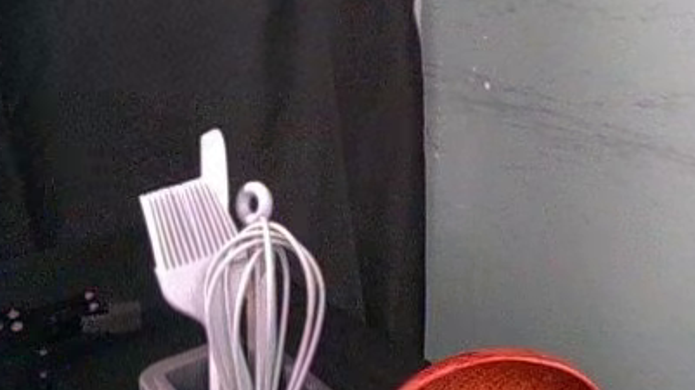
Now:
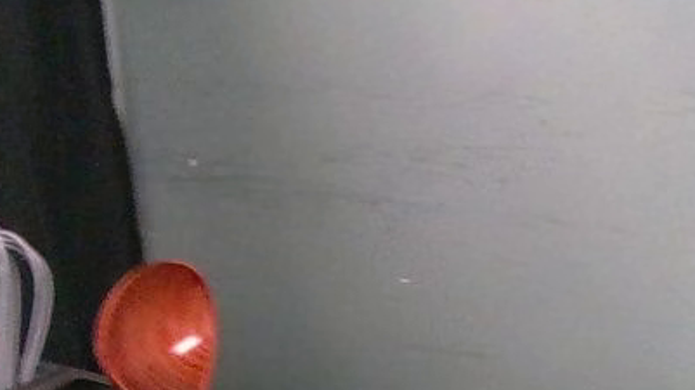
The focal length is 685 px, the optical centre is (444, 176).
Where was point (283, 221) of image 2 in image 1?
[578, 166]
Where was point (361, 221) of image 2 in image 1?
[674, 183]
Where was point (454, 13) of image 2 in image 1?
out of view
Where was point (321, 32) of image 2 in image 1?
out of view
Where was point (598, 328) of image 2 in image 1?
out of view
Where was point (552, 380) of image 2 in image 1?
out of view
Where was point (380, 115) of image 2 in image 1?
out of view
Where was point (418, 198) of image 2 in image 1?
out of view
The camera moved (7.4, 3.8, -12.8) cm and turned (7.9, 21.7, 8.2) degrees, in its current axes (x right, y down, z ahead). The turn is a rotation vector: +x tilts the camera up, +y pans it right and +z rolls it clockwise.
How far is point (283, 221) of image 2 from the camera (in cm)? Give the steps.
Match in image 1: (578, 166)
Lens distortion: small
Corrected for the turn = (578, 166) rotated by (-7.9, -21.7, -8.2) degrees = (320, 261)
Disparity in y = 261 - 221 = 40 px
Pixels from centre = 261 - 176 = 85 px
Depth = (focal length * move down - pixels from centre * move ahead) / disparity = (685 * 3.8 - 85 * (-12.8)) / 40 = (2603 - (-1088)) / 40 = 3691 / 40 = 92.3 cm
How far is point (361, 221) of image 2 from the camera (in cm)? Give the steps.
Match in image 1: (674, 183)
Lens distortion: small
Corrected for the turn = (674, 183) rotated by (-7.9, -21.7, -8.2) degrees = (413, 263)
Disparity in x = 413 - 361 = 52 px
Pixels from centre = 413 - 444 = -31 px
Depth = (focal length * move right - pixels from centre * move ahead) / disparity = (685 * 7.4 - (-31) * (-12.8)) / 52 = (5069 - 396.8) / 52 = 4672.2 / 52 = 89.8 cm
